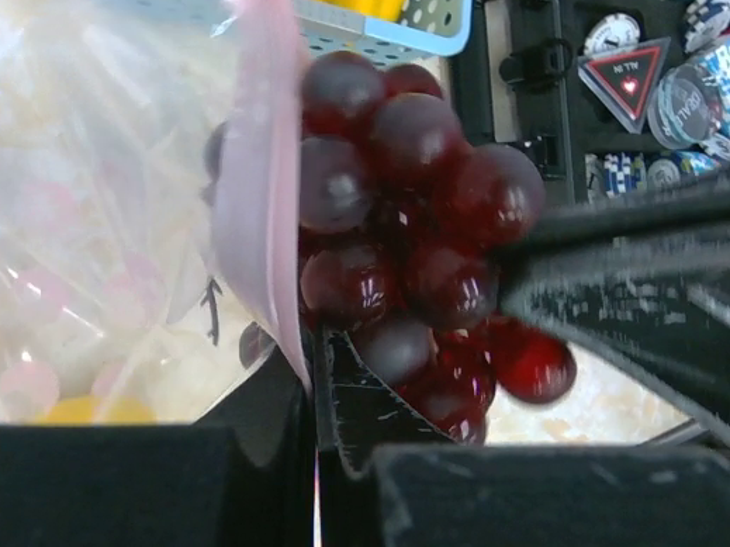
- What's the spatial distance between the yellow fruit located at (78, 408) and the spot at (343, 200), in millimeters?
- about 252 mm
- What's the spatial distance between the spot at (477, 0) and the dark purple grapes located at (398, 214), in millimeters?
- about 340 mm
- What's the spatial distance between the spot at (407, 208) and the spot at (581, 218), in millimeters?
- about 37 mm
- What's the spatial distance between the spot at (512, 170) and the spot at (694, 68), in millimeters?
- about 410 mm
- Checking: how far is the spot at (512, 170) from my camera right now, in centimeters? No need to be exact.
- about 13 cm
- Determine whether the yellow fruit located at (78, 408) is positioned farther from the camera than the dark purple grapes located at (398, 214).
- yes
